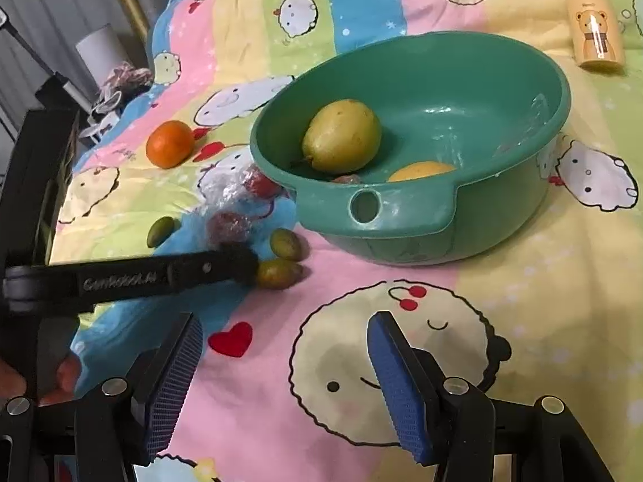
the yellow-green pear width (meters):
0.056
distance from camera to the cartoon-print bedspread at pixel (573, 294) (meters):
0.133
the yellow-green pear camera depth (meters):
0.247
